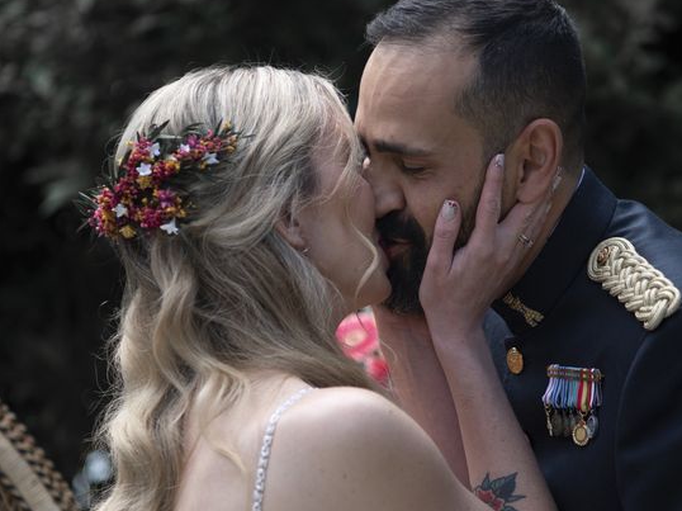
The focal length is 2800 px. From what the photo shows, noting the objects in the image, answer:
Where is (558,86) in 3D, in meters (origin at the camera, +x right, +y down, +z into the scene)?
(0.47, -0.37, 6.12)

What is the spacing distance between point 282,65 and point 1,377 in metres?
2.29

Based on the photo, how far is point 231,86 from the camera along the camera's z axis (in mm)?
5780

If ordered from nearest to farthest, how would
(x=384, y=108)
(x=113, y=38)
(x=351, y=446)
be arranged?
(x=351, y=446), (x=384, y=108), (x=113, y=38)

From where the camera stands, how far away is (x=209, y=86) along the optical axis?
5.79m

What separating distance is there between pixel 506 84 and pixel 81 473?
230 inches

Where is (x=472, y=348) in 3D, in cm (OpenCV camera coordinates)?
(28, 20, 592)

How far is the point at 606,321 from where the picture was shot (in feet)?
18.9

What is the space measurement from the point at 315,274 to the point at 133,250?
0.40 m

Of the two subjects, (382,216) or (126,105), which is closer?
(382,216)

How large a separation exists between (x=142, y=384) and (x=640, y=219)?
1.14 metres

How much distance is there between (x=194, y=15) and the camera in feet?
33.4

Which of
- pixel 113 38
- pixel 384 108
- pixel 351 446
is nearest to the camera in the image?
pixel 351 446

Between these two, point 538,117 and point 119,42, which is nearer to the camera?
point 538,117

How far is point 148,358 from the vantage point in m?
5.70

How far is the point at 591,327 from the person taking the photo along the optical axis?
5.83m

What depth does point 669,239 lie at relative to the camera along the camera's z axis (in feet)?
19.3

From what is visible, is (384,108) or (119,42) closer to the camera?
(384,108)

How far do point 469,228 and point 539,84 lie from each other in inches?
13.6

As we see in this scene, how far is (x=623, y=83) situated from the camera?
1013 cm

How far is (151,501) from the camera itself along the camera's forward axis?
5529 mm

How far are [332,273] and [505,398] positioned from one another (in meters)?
0.44

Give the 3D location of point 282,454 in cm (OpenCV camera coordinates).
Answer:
(-11, 36, 513)
